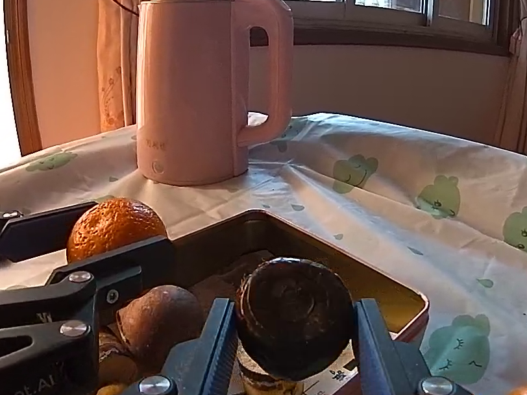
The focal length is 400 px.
Making a collage where they overlap and the real depth order is kept, which of the pink kettle or the dark brown wrinkled fruit at 295,314 goes behind?
the pink kettle

Zoomed in at the bottom of this image and scrolling up, which of the pink kettle or the dark brown wrinkled fruit at 295,314 comes into view first?
the dark brown wrinkled fruit

If this photo were printed across a two-page spread, which page would the orange at 115,223 be on, right or left?
left

Turning the image 90 degrees counterclockwise, in which half would the orange at 115,223 land, bottom or top?
bottom

Suppose the robot picks up the pink kettle, then the dark brown wrinkled fruit at 295,314. Which way does its hand move between the picks, right or left?
right

Relative to the pink kettle, does the dark brown wrinkled fruit at 295,314 belong to the background or the foreground of the shot?
the foreground

